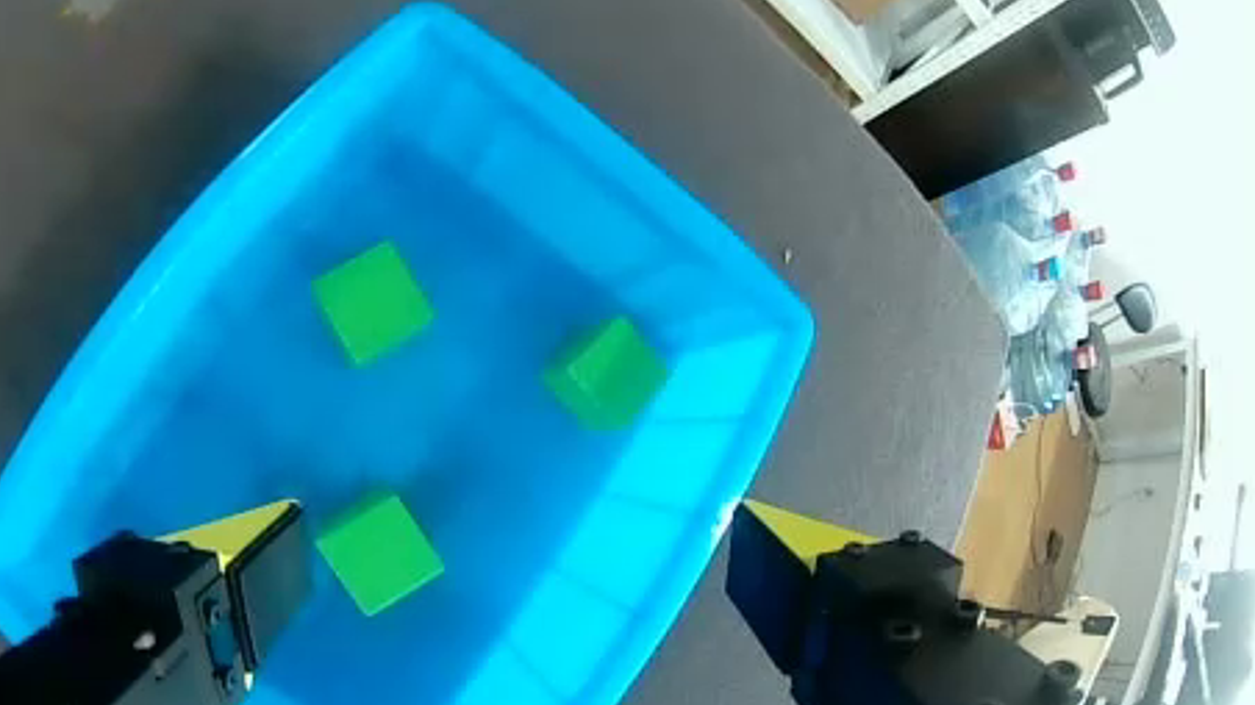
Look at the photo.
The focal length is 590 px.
Looking at the green cube at (x=370, y=298), how wide is it?
29 mm

distance camera the green cube at (x=370, y=298)
173 mm

